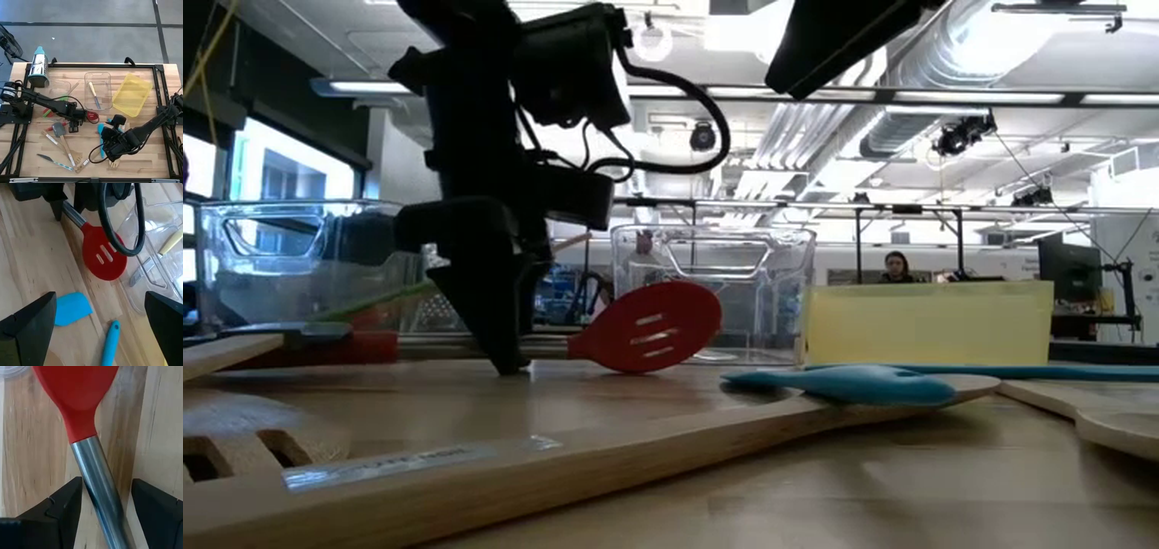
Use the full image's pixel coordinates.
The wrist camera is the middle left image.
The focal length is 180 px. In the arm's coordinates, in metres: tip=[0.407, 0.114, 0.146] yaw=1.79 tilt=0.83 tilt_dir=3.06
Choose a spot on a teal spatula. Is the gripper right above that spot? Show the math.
Teal spatula: pixel (72, 308)
Where the gripper would land: (60, 324)
Error right in the image ≈ 0.017 m
Error up in the image ≈ 0.023 m
Image right, in the arm's axes = (cos(yaw), sin(yaw)) = (cos(1.79), sin(1.79)) = (-0.217, 0.976)
Image up, in the arm's axes = (-sin(yaw), cos(yaw)) = (-0.976, -0.217)
Move = error right * image right + error up * image up = 0.017 * (-0.217, 0.976) + 0.023 * (-0.976, -0.217) = (-0.026, 0.012) m
Target = tip + move = (0.407, 0.114) + (-0.026, 0.012) = (0.381, 0.126) m
Distance to move = sqrt((-0.026)^2 + 0.012^2) = 0.029 m
Lined up (within 0.02 m)? 0.029 >= 0.02, so no
